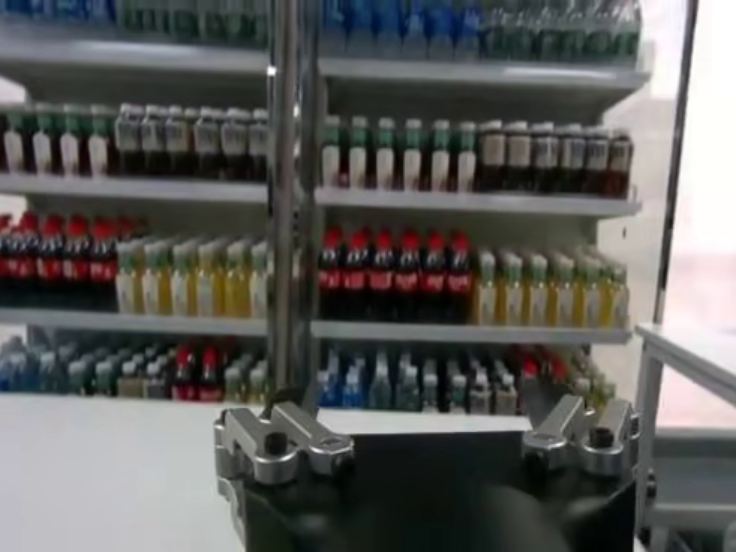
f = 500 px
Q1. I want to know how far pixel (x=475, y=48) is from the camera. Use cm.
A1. Roughly 131.4 cm

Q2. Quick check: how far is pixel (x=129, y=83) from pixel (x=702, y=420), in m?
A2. Roughly 2.434 m

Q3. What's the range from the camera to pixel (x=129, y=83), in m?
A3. Roughly 1.609 m

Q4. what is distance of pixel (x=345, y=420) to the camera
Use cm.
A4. Roughly 62.9 cm

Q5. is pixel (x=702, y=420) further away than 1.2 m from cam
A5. Yes

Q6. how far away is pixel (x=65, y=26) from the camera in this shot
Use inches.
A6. Roughly 54.2 in

